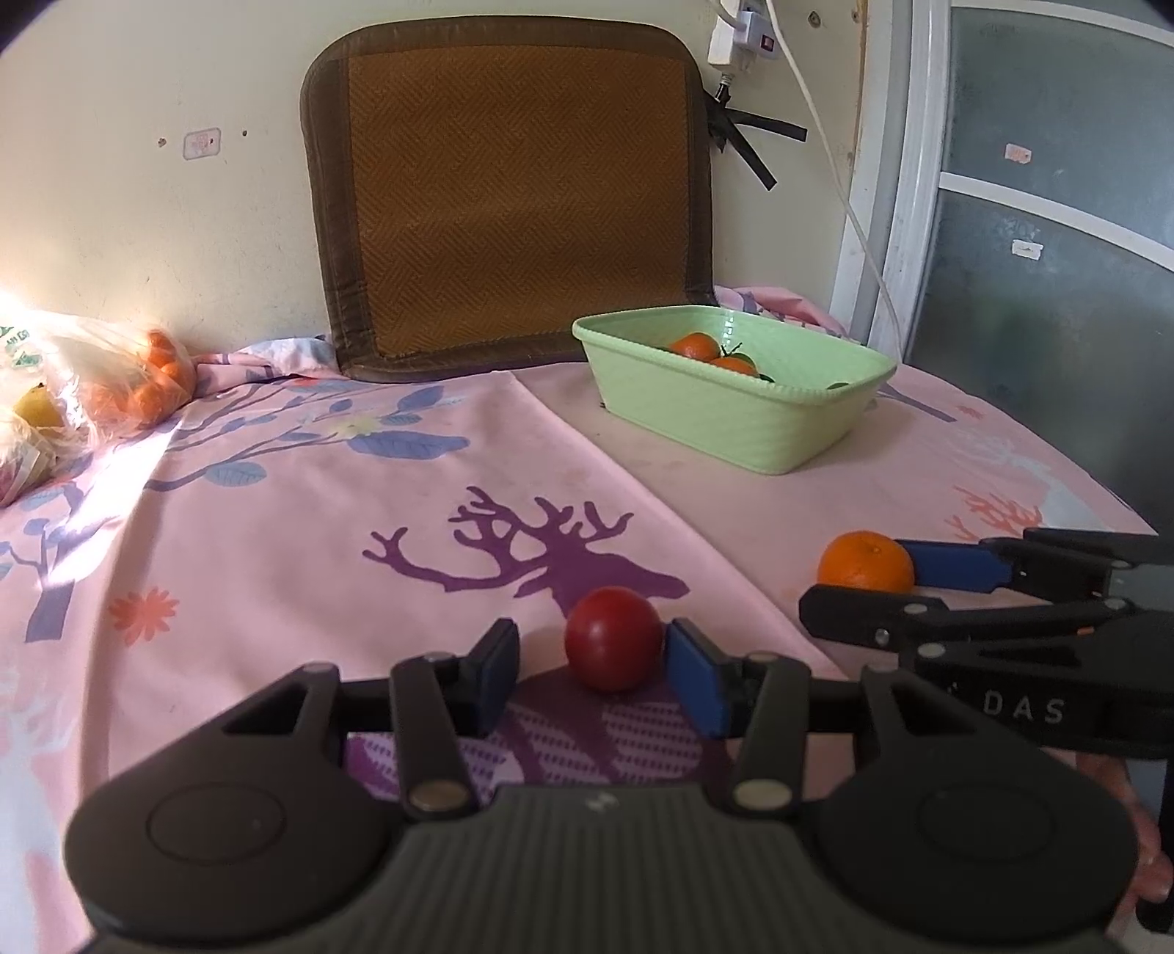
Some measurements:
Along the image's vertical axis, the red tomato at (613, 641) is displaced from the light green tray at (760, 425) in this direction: down.
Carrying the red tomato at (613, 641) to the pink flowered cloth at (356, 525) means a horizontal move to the left in the frame.
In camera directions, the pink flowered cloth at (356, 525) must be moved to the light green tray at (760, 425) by 17.9 centimetres to the right, 4.7 centimetres up and 4.3 centimetres forward.
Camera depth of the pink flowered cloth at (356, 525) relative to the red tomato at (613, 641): farther.
